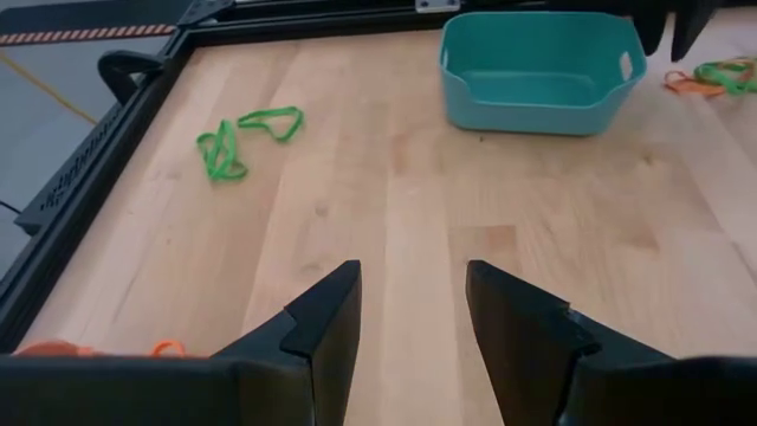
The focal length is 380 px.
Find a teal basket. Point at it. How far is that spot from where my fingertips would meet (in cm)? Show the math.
Where the fingertips would meet: at (417, 283), depth ~ 11.0 cm
Teal basket: at (542, 69), depth ~ 37.1 cm
Ahead = object depth - fingertip depth = 37.1 - 11.0 = 26.1 cm
Right of the fingertips ~ 14.6 cm
Down from the fingertips ~ -16.2 cm
Straight-line distance = sqrt(ahead**2 + right**2 + down**2) = sqrt(26.1**2 + 14.6**2 + (-16.2)**2) = 34.0 cm
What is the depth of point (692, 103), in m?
0.337
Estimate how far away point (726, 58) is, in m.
0.365
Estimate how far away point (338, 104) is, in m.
0.385
